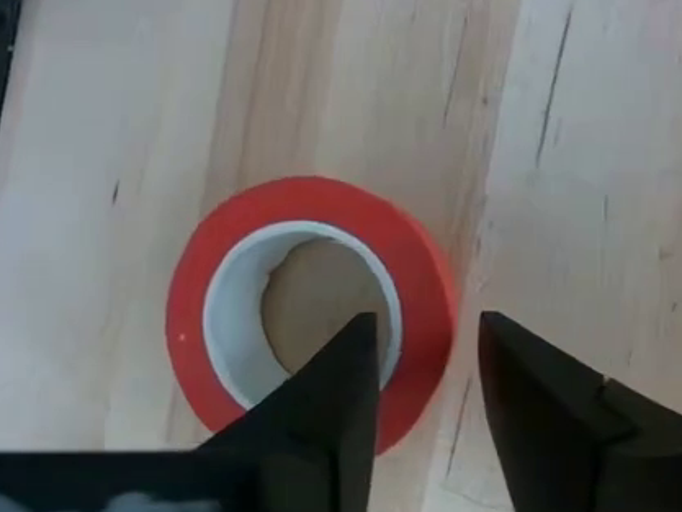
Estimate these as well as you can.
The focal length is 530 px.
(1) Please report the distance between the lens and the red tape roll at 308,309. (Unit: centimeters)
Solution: Looks like 12.1 centimeters.
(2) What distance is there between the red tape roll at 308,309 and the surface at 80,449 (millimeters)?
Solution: Just about 77 millimeters.
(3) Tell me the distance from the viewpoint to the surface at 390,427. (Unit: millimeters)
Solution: Its depth is about 99 millimeters.
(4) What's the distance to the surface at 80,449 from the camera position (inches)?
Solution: I'd estimate 5.8 inches.
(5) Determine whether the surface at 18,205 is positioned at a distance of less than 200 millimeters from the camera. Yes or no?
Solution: yes
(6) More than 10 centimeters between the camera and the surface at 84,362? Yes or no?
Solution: yes
